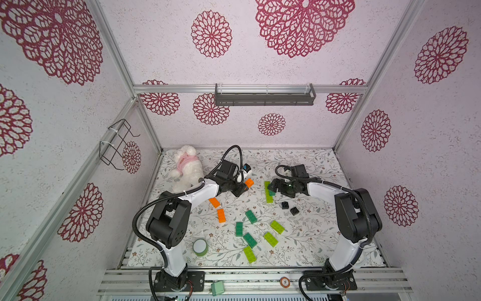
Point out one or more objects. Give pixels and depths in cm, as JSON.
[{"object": "lime lego brick", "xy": [249, 254], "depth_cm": 80.8}, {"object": "green connector block", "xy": [218, 285], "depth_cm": 73.2}, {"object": "green tape roll", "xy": [200, 246], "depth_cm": 80.4}, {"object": "black wire basket", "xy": [106, 151], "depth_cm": 73.6}, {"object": "black small lego", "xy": [294, 211], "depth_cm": 94.1}, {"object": "orange lego brick", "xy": [222, 219], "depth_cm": 91.5}]
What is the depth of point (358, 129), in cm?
106.2
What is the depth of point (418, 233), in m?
0.715
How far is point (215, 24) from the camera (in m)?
0.753
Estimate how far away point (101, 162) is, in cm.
70.7
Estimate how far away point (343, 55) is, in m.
0.843
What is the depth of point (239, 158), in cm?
118.6
